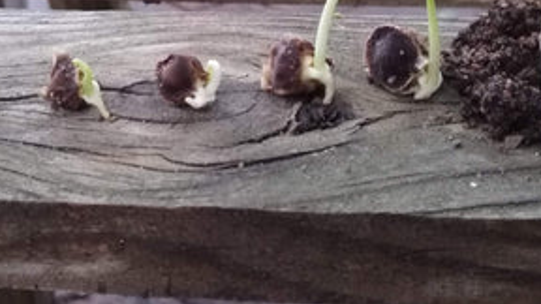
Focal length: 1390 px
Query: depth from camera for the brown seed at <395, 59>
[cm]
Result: Looks like 23.4 centimetres.
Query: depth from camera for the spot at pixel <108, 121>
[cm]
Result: Looks like 23.5 centimetres.
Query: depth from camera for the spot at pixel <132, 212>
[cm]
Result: Looks like 21.3 centimetres.
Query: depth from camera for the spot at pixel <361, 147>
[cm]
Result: Looks like 22.4 centimetres.
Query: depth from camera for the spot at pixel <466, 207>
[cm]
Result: Looks like 20.9 centimetres.
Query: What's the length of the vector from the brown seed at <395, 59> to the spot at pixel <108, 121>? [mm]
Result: About 50 millimetres, straight-line.
